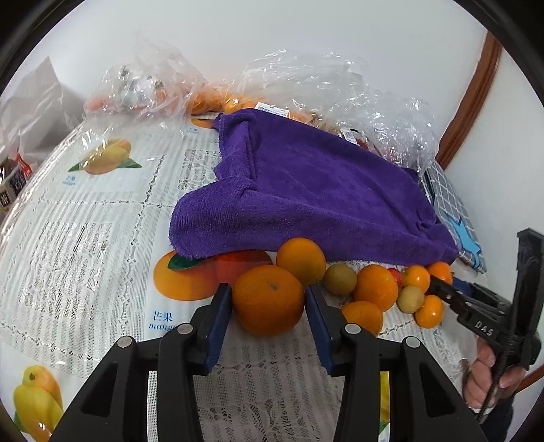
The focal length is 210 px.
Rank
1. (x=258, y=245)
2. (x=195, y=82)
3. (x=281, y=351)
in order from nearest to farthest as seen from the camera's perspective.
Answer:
1. (x=281, y=351)
2. (x=258, y=245)
3. (x=195, y=82)

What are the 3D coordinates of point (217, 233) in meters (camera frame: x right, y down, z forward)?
(-0.033, -0.001, 0.134)

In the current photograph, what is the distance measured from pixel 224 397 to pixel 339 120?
1.426 ft

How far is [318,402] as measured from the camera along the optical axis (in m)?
0.094

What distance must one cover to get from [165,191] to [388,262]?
224 mm

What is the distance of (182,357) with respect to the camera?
59 mm

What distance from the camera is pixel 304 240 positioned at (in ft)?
0.454

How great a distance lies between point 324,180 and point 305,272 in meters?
0.159

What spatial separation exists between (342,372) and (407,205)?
13.88 inches

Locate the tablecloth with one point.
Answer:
[78,238]

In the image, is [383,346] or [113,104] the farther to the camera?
[113,104]

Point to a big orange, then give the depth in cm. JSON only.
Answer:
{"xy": [268, 300], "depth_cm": 10.2}

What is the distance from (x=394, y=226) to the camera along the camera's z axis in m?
0.246

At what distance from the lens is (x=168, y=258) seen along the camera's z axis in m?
0.125

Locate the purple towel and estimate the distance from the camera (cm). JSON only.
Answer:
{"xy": [316, 197], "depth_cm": 21.7}

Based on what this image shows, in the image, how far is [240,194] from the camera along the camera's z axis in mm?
131

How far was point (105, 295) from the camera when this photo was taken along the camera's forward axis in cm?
9.4

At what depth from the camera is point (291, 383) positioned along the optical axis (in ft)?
0.328

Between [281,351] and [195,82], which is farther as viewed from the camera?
[195,82]

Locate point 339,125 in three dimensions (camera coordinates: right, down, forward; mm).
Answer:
(135, -207, 340)
